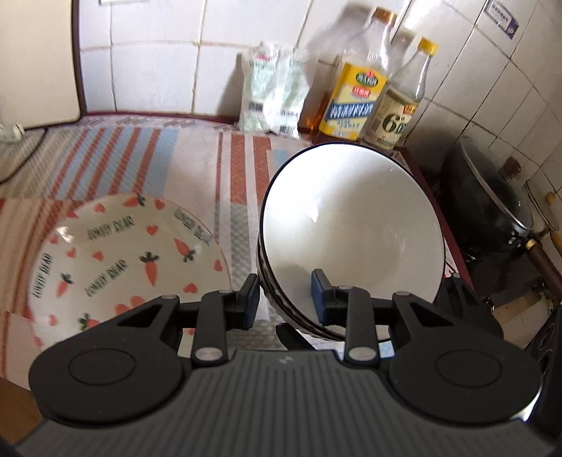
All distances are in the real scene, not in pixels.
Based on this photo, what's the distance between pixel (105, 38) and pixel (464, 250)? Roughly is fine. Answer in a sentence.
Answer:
I'd say 762 mm.
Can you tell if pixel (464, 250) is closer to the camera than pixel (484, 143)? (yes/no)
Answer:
Yes
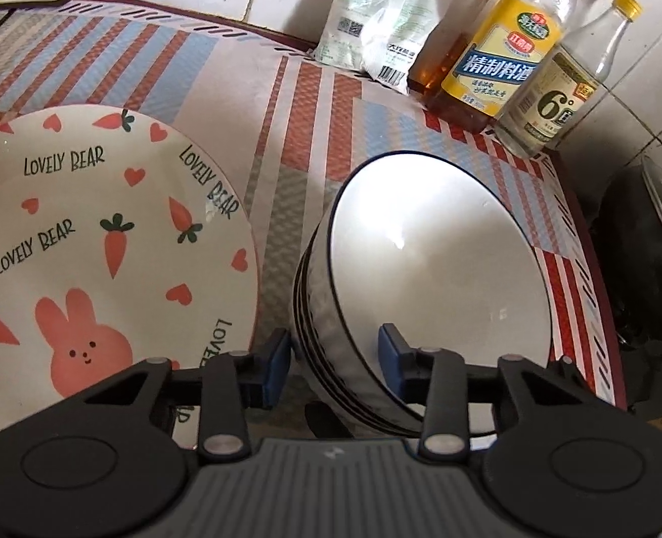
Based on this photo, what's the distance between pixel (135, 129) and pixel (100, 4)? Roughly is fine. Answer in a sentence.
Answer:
I'd say 270 mm.
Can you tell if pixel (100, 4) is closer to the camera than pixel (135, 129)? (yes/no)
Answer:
No
